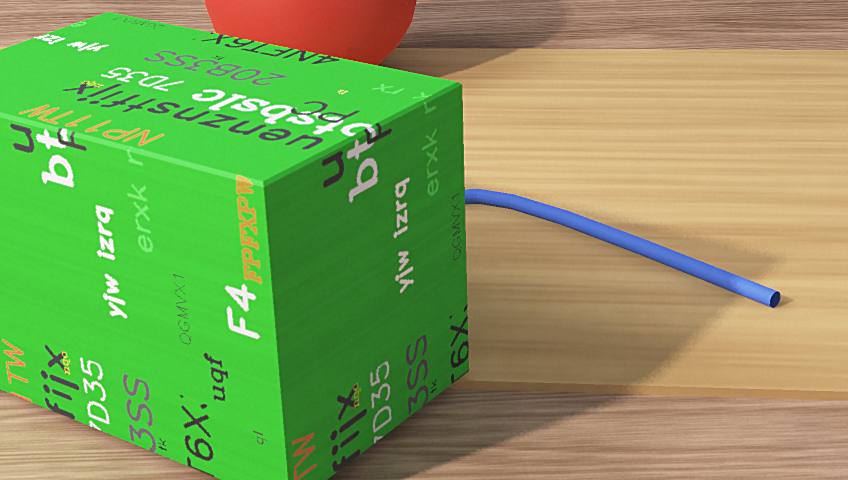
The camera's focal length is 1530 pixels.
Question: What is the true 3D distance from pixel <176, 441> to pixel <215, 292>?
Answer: roughly 0.046 m

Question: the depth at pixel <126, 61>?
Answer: roughly 0.376 m

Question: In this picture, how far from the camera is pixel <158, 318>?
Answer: roughly 0.338 m

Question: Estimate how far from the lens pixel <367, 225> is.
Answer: roughly 0.336 m

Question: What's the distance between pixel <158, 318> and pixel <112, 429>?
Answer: roughly 0.041 m

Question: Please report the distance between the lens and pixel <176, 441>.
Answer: roughly 0.351 m

